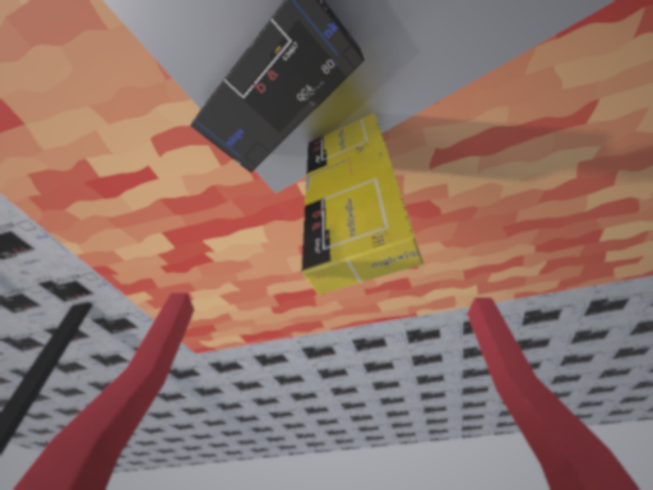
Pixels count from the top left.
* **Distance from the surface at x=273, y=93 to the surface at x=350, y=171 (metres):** 0.056
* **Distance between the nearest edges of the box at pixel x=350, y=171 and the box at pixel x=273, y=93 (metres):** 0.019
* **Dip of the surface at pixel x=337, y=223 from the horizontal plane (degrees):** 90
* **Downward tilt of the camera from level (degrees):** 46
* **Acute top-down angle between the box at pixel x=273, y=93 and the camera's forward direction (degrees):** 48
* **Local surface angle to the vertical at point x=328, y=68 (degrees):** 90
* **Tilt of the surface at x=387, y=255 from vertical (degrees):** 89
